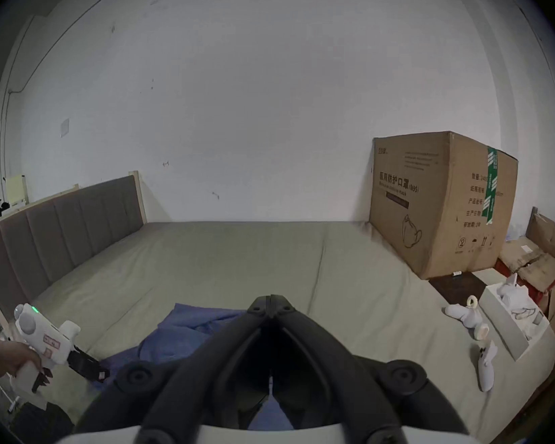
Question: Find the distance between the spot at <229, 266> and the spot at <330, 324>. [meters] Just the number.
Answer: 0.403

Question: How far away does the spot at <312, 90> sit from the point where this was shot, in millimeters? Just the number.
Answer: 874

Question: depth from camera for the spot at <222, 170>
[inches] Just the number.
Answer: 41.5

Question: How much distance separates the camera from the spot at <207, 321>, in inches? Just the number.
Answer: 15.9

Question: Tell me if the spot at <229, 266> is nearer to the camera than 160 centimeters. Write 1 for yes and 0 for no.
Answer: 1

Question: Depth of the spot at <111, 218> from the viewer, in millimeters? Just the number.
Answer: 832

